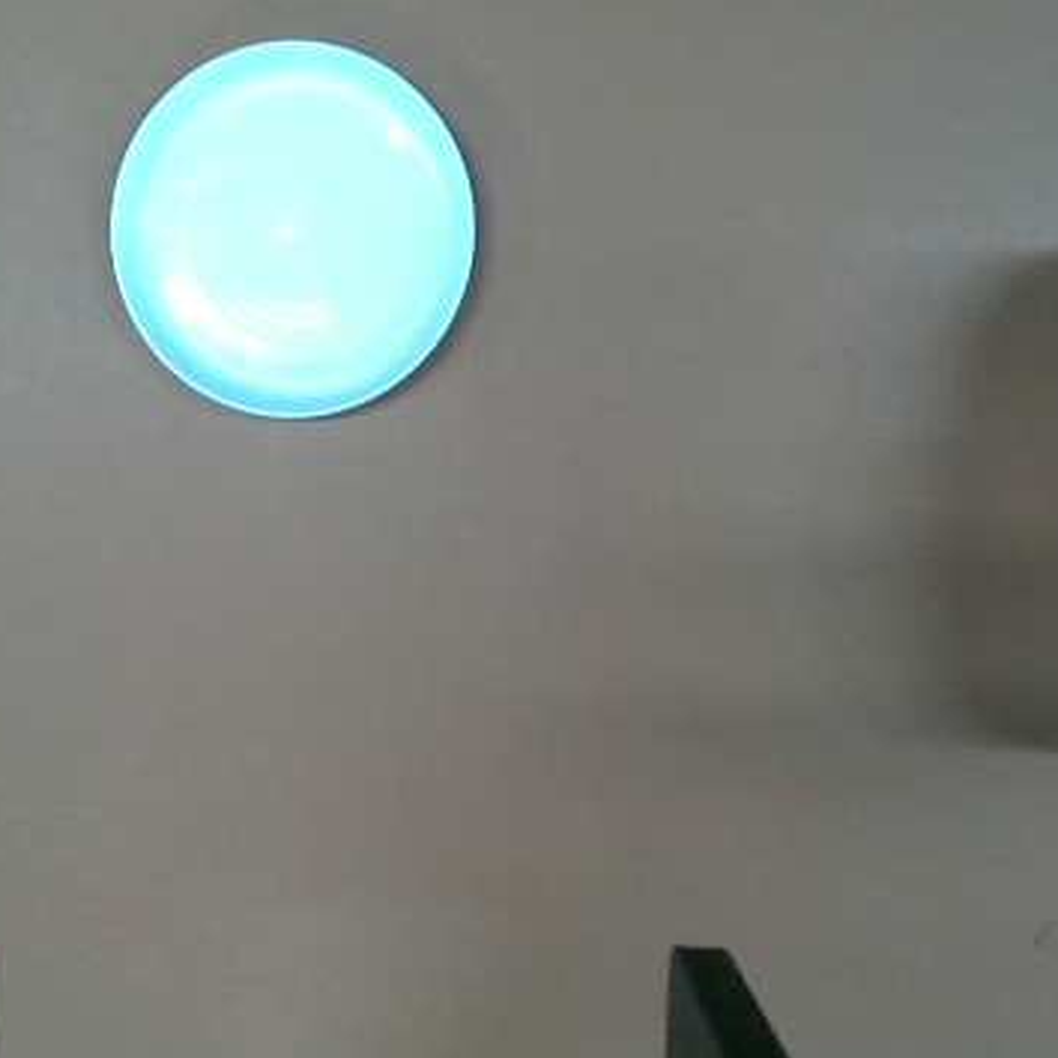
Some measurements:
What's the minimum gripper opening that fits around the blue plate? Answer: 7.3 inches.
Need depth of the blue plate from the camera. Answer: 23.2 inches.
